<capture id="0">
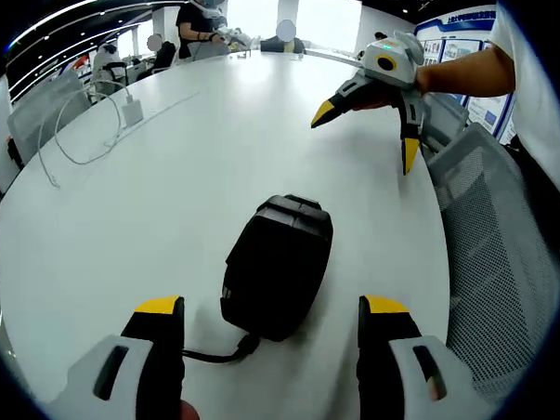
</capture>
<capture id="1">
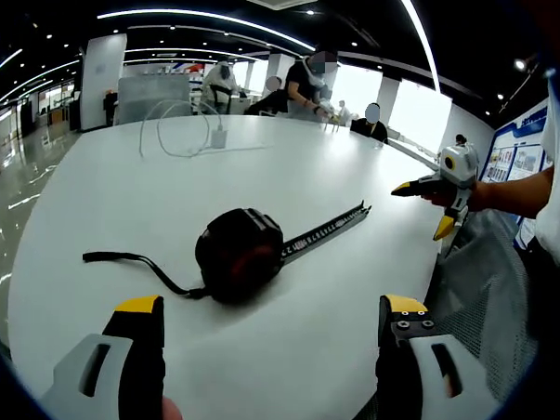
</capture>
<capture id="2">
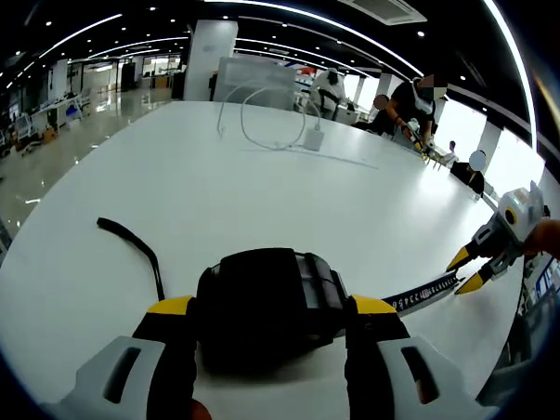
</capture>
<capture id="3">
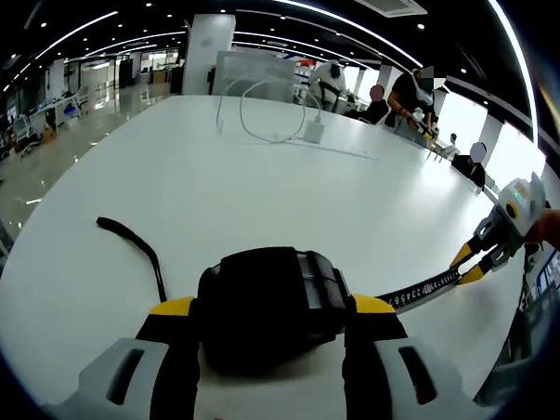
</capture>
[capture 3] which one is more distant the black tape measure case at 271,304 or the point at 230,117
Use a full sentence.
Of the black tape measure case at 271,304 and the point at 230,117, the one with the larger depth is the point at 230,117.
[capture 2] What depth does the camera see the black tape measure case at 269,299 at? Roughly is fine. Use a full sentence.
Judging by eye, the black tape measure case at 269,299 is 76 millimeters from the camera.
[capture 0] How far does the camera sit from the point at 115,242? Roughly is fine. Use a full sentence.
The estimated depth of the point at 115,242 from the camera is 156 millimeters.
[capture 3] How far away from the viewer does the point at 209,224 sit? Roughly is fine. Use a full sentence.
Judging by eye, the point at 209,224 is 205 millimeters from the camera.
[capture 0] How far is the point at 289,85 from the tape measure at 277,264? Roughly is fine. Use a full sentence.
The real-world distance between the point at 289,85 and the tape measure at 277,264 is approximately 600 millimeters.
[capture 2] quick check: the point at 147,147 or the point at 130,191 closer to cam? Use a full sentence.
Of the point at 147,147 and the point at 130,191, the lower depth value goes to the point at 130,191.
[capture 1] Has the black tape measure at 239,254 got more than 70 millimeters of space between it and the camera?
Yep
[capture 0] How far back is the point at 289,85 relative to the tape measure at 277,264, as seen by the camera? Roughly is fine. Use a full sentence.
Relative to the camera, the point at 289,85 is deeper than the tape measure at 277,264 by 441 millimeters.
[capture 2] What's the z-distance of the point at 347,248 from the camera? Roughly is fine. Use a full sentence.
The range from the camera to the point at 347,248 is 229 millimeters.
